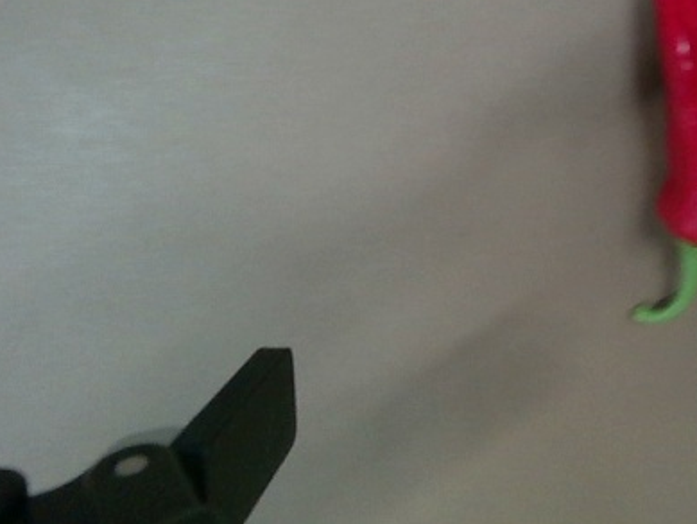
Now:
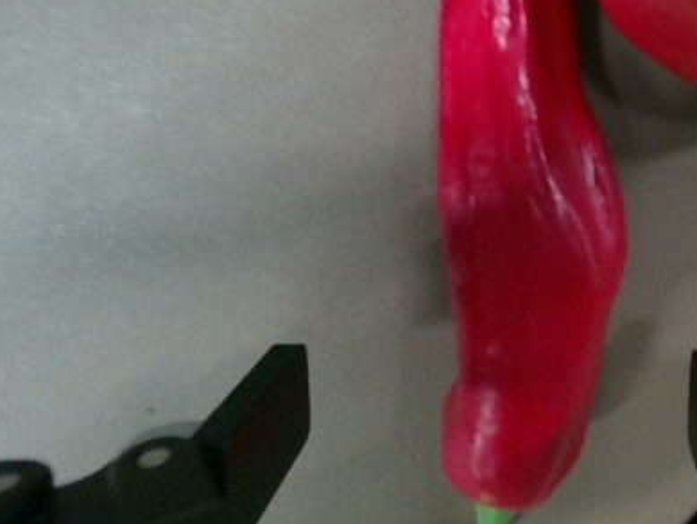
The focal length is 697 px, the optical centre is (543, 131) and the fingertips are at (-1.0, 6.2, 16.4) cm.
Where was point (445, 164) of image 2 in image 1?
[661, 40]
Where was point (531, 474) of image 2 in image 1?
out of view
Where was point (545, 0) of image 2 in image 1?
out of view
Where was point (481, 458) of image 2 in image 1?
[696, 218]
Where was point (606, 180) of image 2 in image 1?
out of view
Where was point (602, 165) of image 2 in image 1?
out of view
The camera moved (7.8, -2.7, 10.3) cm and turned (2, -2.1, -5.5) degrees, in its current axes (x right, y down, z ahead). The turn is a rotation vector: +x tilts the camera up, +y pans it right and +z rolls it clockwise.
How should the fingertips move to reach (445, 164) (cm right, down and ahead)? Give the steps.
Match in image 1: (661, 40)
Lens distortion: small
With the camera's turn undone = (661, 40) rotated by (-2, 2.1, 5.5) degrees = (694, 77)
Parallax in x = 694 − 445 = 249 px
Pixels from centre = 694 − 543 = 151 px
Depth = (focal length × move right − pixels from centre × move ahead) / parallax = (697 × 7.8 − 151 × 10.3) / 249 = (5436.6 − 1555.3) / 249 = 3881.3 / 249 = 15.6 cm
Right of the camera = (x − centre x) × depth / focal length = (445 − 543) × 15.6 / 697 = -2.2 cm
Down from the camera = (y − centre y) × depth / focal length = (164 − 131) × 15.6 / 697 = 0.7 cm
Offset = (right, down, depth) − fingertips = (-2.2, 0.7, 15.6) − (-1.0, 6.2, 16.4) = (-1.2, -5.5, -0.8) cm
Would the fingertips close on that exact spot? no
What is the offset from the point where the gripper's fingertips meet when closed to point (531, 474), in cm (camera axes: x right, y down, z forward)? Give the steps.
Match in image 1: out of view, so can't triangulate
Depth by eye ≈ 15.2 cm
Right of the camera = (x − centre x) × depth / focal length = (531 − 543) × 15.2 / 697 = -0.3 cm
Down from the camera = (y − centre y) × depth / focal length = (474 − 131) × 15.2 / 697 = 7.5 cm
Offset = (right, down, depth) − fingertips = (-0.3, 7.5, 15.2) − (-1.0, 6.2, 16.4) = (0.7, 1.3, -1.2) cm
Would the fingertips close on that exact spot? maybe
